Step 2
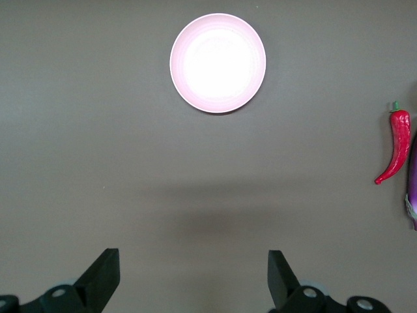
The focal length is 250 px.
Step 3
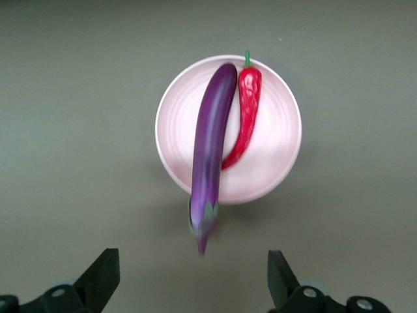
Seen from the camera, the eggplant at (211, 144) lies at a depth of twelve inches.
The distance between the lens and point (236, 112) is fourteen inches.
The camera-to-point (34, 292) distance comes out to sixteen inches.
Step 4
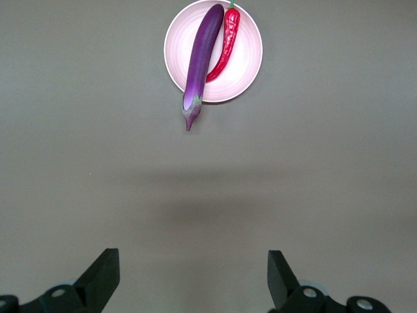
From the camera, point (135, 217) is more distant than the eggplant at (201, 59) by four inches.
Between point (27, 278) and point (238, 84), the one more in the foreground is point (238, 84).
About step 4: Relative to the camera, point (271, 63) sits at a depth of twenty-one inches.
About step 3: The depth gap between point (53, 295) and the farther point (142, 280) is twelve inches.
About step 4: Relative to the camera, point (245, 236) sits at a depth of twenty-three inches.
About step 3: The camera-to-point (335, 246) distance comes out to fourteen inches.
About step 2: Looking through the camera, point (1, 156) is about twenty-three inches away.
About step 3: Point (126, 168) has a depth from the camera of fifteen inches.
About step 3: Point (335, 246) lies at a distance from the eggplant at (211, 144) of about nine inches.
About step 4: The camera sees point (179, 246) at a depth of twenty-three inches.
